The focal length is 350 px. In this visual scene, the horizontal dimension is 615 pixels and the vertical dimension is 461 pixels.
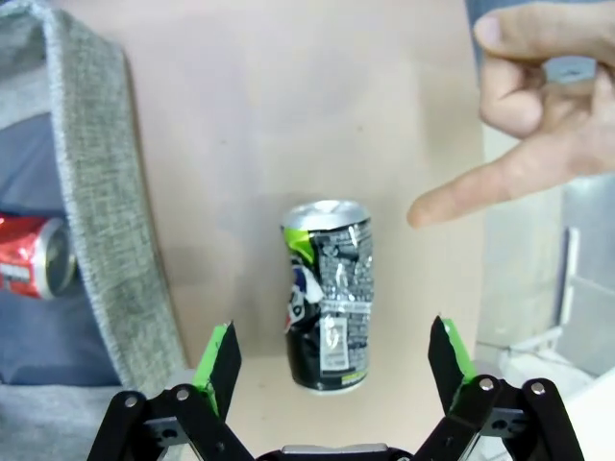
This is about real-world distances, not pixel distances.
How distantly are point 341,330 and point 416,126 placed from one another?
14.0 centimetres

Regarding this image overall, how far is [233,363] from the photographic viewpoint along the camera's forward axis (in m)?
0.133

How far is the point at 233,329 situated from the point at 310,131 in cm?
13.0

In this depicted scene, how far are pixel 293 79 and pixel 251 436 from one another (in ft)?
0.874

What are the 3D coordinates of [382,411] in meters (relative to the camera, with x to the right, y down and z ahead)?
(0.065, 0.142, 0.265)

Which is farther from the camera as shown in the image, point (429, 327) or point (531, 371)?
point (531, 371)

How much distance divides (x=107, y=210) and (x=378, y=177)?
0.163m

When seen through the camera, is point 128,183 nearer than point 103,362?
Yes

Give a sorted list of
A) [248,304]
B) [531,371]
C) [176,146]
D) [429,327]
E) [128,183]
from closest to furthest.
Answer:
1. [128,183]
2. [176,146]
3. [248,304]
4. [429,327]
5. [531,371]

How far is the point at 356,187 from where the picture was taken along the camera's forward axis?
223mm

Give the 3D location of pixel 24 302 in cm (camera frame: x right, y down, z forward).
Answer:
(-21.1, 4.6, 20.2)

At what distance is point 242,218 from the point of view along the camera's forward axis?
0.713 feet

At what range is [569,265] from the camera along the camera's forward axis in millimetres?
1279

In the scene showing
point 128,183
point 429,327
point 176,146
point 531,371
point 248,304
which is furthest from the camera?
point 531,371

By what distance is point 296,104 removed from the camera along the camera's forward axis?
0.207 metres

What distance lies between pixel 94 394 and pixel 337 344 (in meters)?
0.193

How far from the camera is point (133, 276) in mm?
173

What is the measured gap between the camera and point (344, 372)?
0.196 metres

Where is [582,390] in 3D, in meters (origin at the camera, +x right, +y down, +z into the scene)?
(1.217, 0.655, 1.095)

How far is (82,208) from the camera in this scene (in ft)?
0.422

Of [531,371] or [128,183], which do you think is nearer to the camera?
[128,183]

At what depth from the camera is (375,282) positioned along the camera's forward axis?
0.238 m

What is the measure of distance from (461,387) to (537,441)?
3.1 centimetres
